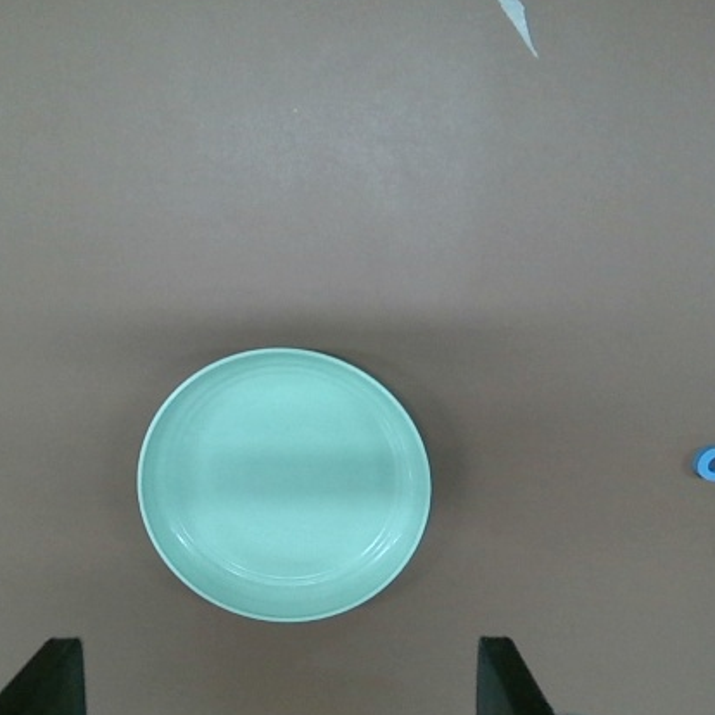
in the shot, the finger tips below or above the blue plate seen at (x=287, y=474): below
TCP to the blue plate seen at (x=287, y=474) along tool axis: 30.9 cm
